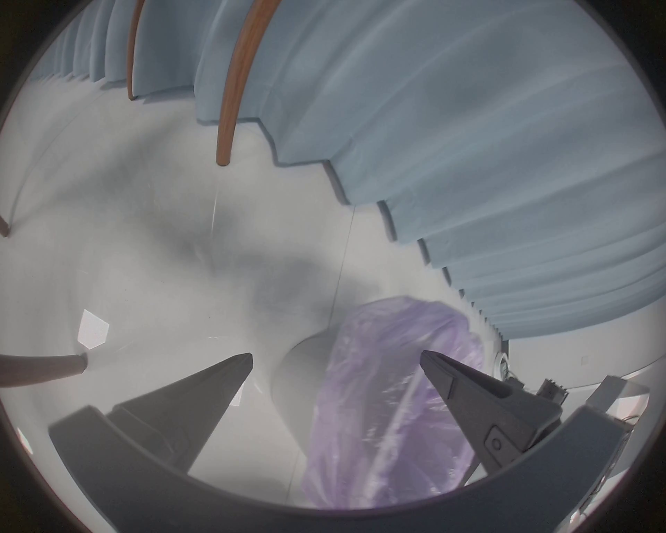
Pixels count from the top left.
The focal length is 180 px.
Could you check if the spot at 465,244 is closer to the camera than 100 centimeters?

Yes.

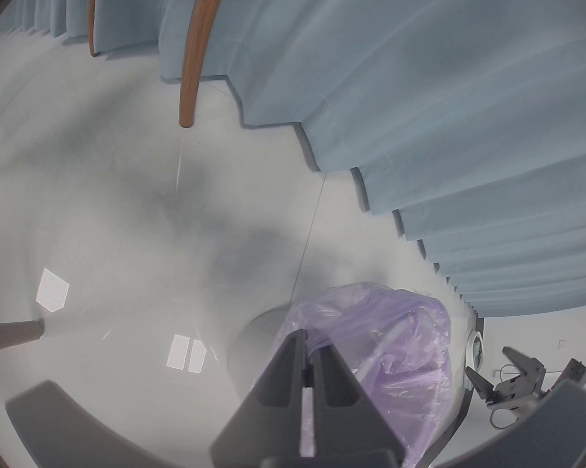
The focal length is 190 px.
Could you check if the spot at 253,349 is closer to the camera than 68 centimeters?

Yes.

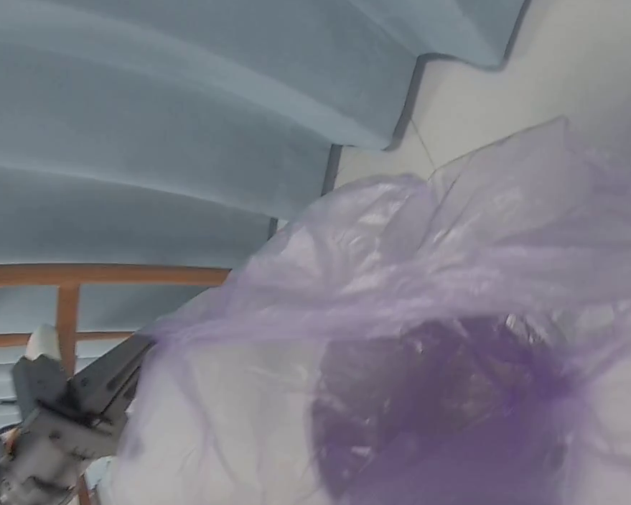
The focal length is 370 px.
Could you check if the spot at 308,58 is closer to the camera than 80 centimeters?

Yes.

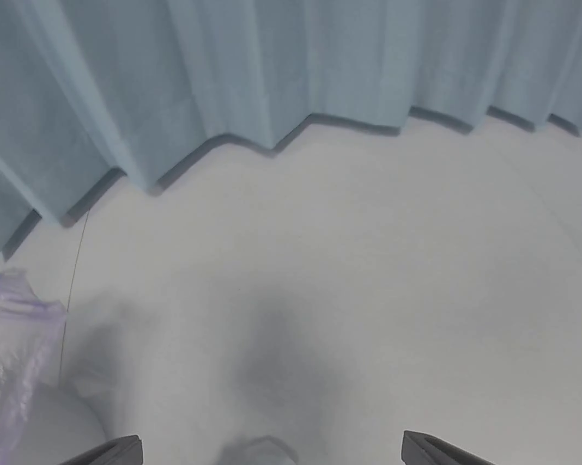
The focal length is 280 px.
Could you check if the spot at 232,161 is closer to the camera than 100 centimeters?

Yes.

